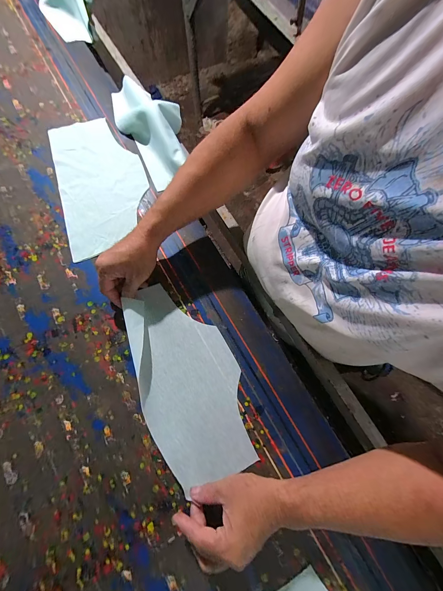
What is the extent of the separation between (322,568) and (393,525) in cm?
17.0

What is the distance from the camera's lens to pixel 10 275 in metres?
0.46

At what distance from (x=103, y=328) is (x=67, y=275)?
132 mm

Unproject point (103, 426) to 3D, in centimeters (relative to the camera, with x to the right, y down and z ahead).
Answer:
(-19.3, 21.4, 39.9)

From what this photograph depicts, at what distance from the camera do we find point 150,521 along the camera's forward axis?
14.59 inches

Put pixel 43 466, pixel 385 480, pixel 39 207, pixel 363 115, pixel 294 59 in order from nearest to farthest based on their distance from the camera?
pixel 363 115
pixel 294 59
pixel 385 480
pixel 43 466
pixel 39 207

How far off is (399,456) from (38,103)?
984 mm

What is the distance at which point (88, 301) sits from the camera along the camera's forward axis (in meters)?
0.46

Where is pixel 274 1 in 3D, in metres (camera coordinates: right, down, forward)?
(0.150, -0.837, 0.693)

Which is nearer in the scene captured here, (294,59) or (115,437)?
(294,59)

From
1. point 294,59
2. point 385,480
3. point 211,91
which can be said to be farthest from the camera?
point 211,91

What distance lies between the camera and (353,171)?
228 millimetres

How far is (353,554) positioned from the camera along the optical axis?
1.221 feet

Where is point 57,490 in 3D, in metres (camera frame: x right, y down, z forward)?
(-0.254, 0.301, 0.376)

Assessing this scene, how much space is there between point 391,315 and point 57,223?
1.917 ft

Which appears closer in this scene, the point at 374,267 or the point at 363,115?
the point at 363,115

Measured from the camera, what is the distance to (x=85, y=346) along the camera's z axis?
1.418 ft

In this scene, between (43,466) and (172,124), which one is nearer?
(43,466)

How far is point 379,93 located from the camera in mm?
196

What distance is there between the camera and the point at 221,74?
5.949 ft

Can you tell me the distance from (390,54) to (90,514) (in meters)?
0.64

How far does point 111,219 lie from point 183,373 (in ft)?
1.13

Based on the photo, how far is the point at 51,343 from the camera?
1.420 ft
